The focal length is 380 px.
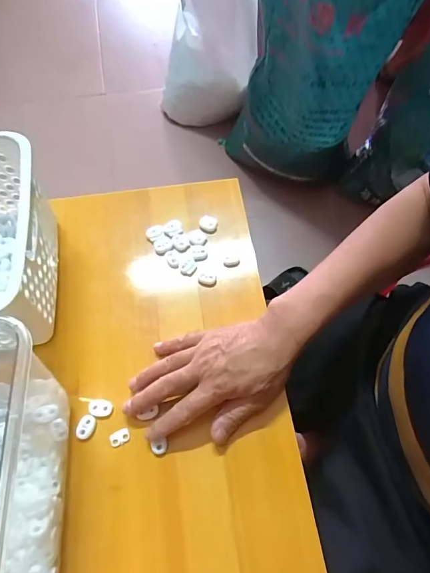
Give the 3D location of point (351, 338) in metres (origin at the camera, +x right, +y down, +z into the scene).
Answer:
(0.187, 0.071, 0.489)

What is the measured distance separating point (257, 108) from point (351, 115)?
23.8cm

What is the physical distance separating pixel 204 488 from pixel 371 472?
8.00 inches

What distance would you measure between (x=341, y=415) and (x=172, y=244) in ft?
0.979

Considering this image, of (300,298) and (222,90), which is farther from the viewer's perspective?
(222,90)

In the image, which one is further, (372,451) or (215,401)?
(372,451)

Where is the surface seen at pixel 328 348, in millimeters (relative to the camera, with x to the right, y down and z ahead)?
(156, 84, 493)

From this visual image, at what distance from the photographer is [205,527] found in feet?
1.111

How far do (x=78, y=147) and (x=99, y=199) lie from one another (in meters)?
1.145

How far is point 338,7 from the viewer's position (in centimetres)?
68.6

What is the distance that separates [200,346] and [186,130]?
3.464 ft

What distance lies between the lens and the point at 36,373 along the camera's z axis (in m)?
0.375

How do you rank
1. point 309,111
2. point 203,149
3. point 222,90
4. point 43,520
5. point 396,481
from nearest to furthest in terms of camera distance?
1. point 43,520
2. point 396,481
3. point 309,111
4. point 222,90
5. point 203,149

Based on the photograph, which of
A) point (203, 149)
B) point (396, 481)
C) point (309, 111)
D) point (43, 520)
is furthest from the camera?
point (203, 149)

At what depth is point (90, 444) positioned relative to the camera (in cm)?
38.6

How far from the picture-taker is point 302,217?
47.72 inches

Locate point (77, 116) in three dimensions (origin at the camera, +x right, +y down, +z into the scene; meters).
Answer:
(-0.470, -0.603, 1.501)

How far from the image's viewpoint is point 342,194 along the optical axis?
1096 millimetres

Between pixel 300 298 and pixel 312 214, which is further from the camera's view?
pixel 312 214

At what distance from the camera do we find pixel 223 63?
1.110 meters

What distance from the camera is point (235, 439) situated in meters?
0.374

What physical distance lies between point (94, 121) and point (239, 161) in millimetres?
614

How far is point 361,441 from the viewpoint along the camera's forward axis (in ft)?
1.433
